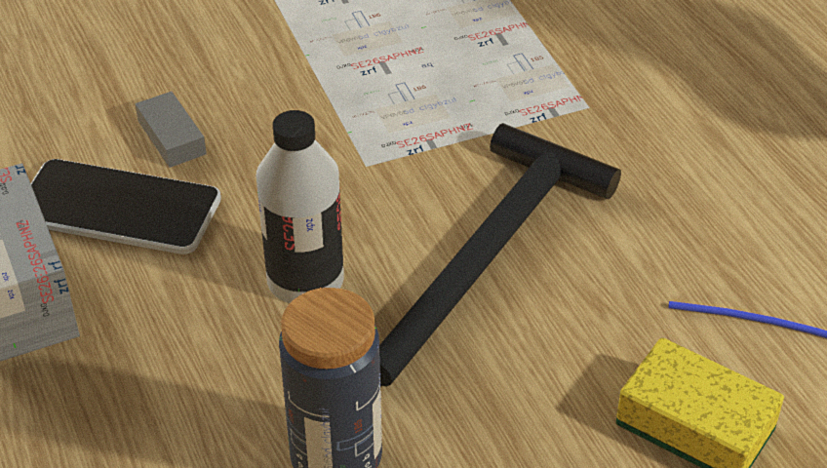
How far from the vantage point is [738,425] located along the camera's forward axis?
1015mm

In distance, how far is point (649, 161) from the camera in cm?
126.3

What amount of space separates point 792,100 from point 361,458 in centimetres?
55.7

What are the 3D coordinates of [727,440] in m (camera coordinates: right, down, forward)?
(0.212, 0.140, 1.007)

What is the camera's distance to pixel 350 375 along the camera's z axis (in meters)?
0.937

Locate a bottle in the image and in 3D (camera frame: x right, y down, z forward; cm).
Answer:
(299, 210), at (-8.2, -1.7, 107.4)

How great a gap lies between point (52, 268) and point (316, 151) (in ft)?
0.684

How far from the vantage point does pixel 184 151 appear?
4.118ft

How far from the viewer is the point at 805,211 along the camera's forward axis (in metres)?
1.219

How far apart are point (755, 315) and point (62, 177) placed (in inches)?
22.52

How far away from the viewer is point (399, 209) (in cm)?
122.2

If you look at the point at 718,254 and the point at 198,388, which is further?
the point at 718,254

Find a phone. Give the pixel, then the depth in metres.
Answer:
(124, 206), 1.213 metres

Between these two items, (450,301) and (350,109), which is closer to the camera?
(450,301)

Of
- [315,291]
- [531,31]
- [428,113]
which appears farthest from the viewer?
[531,31]

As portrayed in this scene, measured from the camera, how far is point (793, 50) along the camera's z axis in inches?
53.95

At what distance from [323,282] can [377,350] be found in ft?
0.626

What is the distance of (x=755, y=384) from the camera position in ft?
3.415

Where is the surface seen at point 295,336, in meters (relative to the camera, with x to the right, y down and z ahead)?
(-0.074, 0.064, 0.932)
